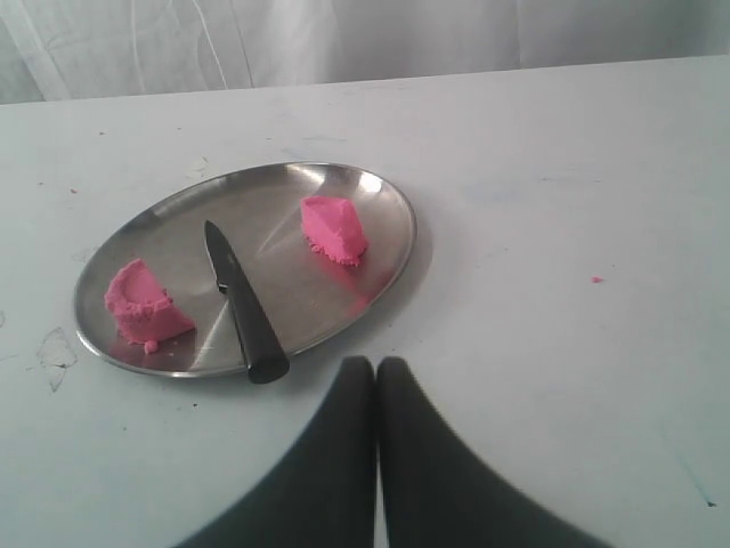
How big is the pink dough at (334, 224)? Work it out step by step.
Real size ≈ 5.0 cm
Edge pixels: (334, 198), (334, 260)
Size in pixels = 260 − 198 = 62 px
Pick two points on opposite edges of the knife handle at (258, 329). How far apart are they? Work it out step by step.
Real size ≈ 2.1 cm
Edge pixels: (238, 339), (270, 324)
Size in pixels = √((270 − 238)² + (339 − 324)²) = 35 px
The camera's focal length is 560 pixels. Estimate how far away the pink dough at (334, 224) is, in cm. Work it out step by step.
Depth = focal length × real size / size in pixels = 560 × 5.0 / 62 = 45.2 cm
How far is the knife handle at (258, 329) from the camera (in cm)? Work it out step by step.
Depth = focal length × real size / size in pixels = 560 × 2.1 / 35 = 33.6 cm
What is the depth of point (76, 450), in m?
0.326
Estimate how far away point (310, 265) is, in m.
0.433
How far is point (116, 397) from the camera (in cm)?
35.3
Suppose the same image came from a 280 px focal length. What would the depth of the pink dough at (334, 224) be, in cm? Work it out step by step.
Depth = focal length × real size / size in pixels = 280 × 5.0 / 62 = 22.6 cm
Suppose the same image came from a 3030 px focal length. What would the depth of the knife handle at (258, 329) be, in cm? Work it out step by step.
Depth = focal length × real size / size in pixels = 3030 × 2.1 / 35 = 181.8 cm
